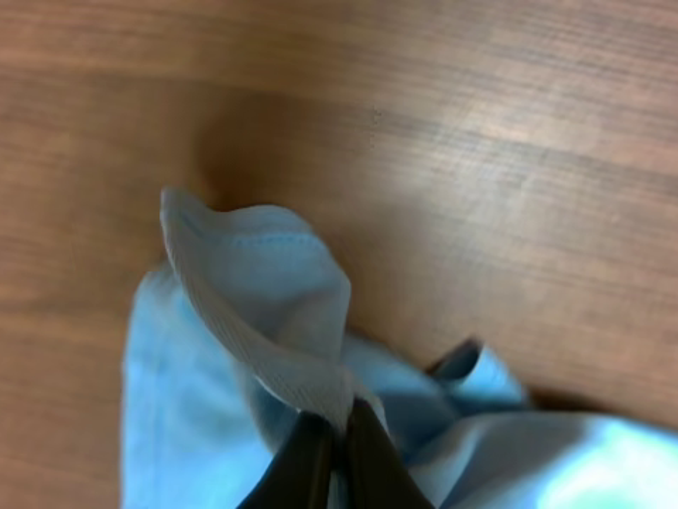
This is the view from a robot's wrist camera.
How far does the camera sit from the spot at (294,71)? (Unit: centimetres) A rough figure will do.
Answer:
about 15 cm
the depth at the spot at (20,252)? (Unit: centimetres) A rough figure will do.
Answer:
about 17 cm
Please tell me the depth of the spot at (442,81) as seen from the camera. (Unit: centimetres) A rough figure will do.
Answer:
about 15 cm
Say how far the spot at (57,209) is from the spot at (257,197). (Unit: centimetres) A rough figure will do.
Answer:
about 7 cm
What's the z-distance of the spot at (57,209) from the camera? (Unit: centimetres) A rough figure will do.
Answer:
about 16 cm
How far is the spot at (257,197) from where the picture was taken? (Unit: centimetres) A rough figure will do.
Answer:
about 16 cm
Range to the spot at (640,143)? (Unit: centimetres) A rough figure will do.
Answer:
about 15 cm
